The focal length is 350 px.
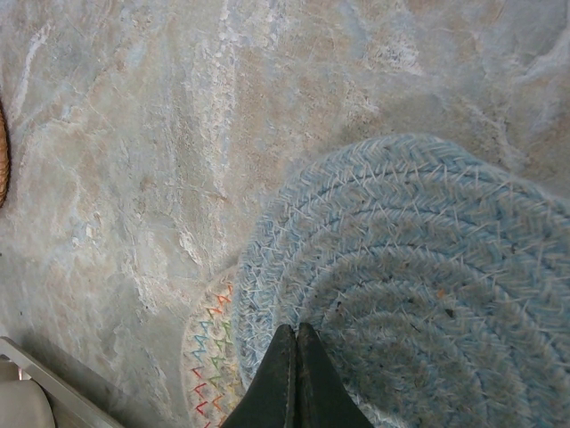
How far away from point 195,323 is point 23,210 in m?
0.158

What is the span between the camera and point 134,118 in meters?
0.144

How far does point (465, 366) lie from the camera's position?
7.6cm

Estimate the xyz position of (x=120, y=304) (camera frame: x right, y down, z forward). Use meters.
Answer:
(-0.082, 0.044, 0.170)

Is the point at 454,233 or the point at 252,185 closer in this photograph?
the point at 454,233

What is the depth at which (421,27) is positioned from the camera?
3.24 inches

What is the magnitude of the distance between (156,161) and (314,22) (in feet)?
0.268

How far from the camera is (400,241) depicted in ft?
0.270

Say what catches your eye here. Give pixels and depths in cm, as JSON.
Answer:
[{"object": "small pale mat", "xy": [209, 357], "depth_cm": 13.2}]

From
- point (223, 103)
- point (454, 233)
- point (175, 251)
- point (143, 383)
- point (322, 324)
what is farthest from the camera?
point (143, 383)

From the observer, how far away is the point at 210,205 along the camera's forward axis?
0.128 meters

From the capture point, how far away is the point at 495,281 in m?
0.072

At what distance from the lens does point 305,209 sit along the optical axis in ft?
0.317

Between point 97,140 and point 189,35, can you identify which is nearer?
point 189,35

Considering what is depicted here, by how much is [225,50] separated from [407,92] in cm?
6.2

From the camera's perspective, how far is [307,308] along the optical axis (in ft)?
0.322

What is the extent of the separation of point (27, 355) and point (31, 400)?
0.106 feet

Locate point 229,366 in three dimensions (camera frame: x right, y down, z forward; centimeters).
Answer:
(-2.1, 5.5, 12.6)
